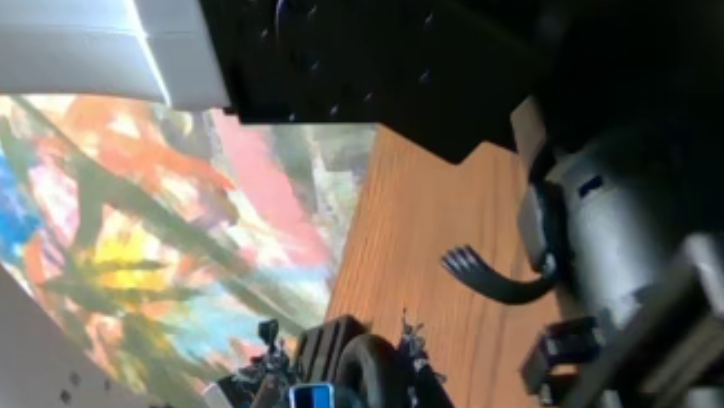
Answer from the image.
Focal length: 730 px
Q: Need depth of the spot at (404,299) from the camera.
A: 602 mm.
Q: Need depth of the spot at (284,70) from the camera.
A: 152 mm.
Q: Need depth of the spot at (569,204) from the camera.
A: 154 mm.
Q: Need depth of the spot at (526,210) from the camera.
A: 166 mm.
